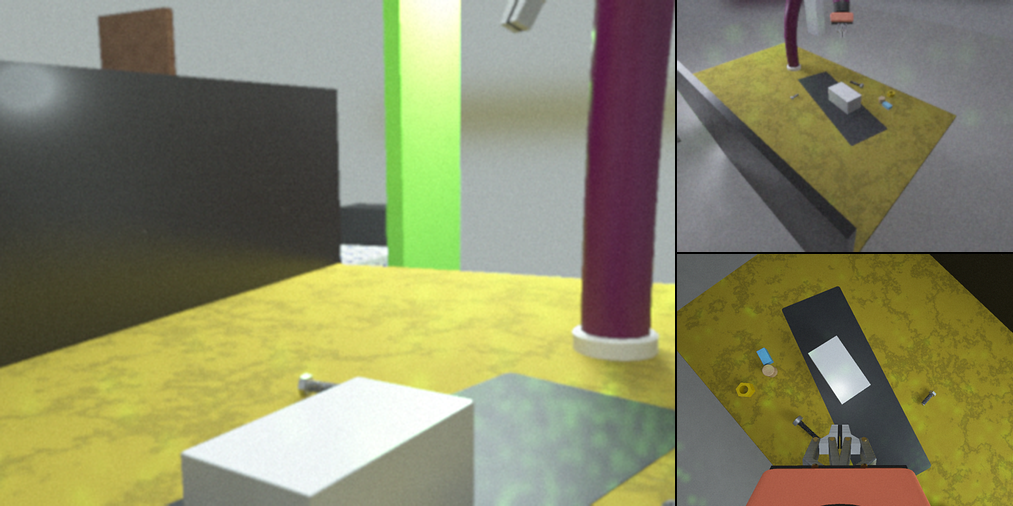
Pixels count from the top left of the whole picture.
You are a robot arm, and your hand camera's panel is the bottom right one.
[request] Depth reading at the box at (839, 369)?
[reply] 0.41 m.
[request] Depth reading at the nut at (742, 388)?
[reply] 0.46 m.
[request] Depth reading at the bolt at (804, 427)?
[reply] 0.44 m.
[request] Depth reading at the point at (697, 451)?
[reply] 1.14 m.
